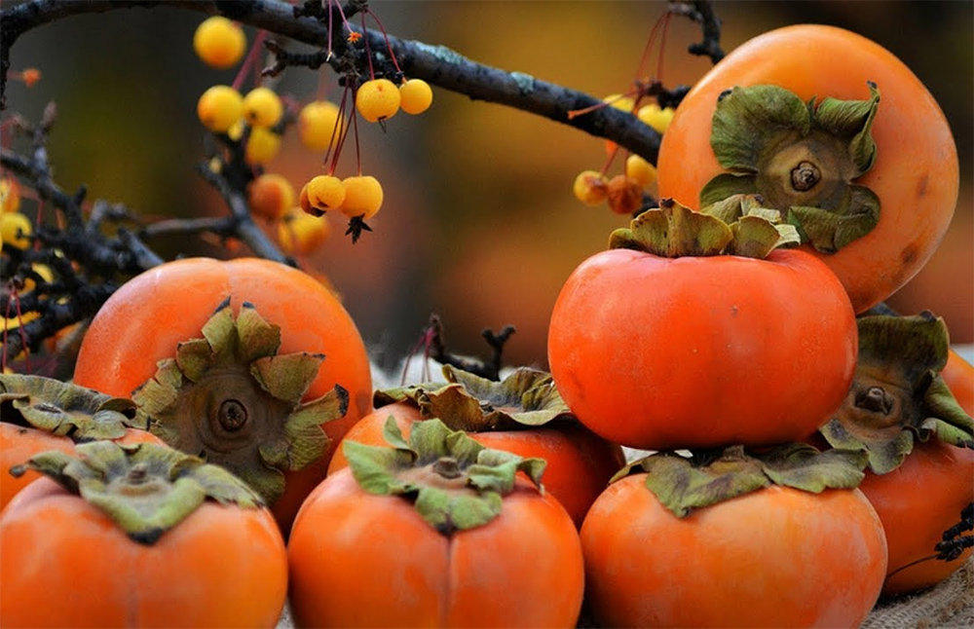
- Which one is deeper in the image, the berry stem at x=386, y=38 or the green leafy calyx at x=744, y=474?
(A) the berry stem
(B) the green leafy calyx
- (A) the berry stem
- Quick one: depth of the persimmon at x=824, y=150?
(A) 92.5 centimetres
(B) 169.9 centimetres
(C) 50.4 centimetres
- (C) 50.4 centimetres
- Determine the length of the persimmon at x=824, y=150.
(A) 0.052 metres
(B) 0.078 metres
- (B) 0.078 metres
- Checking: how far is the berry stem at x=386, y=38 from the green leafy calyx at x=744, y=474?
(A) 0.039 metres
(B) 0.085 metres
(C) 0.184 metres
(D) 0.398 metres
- (C) 0.184 metres
